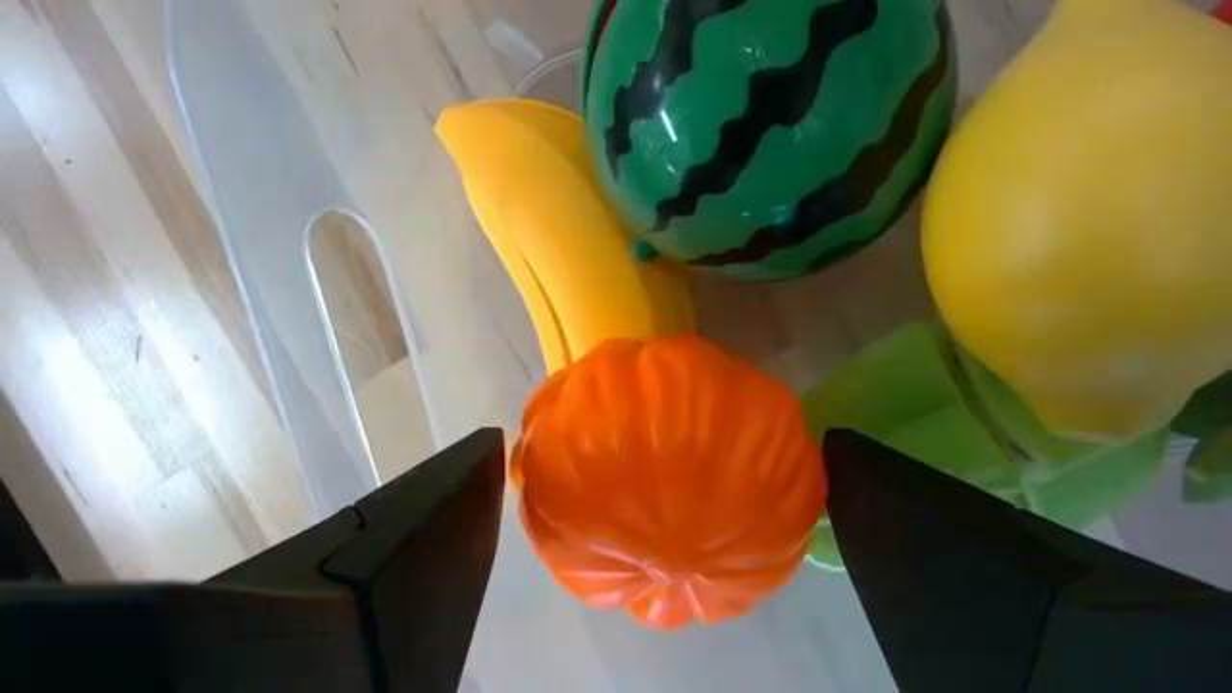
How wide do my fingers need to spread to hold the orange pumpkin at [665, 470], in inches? I'd put it at 1.9 inches.
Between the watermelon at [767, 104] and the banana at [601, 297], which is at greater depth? The farther one is the banana.
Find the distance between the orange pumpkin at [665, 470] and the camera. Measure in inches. The camera is 3.8 inches from the orange pumpkin at [665, 470].
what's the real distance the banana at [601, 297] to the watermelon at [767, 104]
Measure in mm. Roughly 48 millimetres.
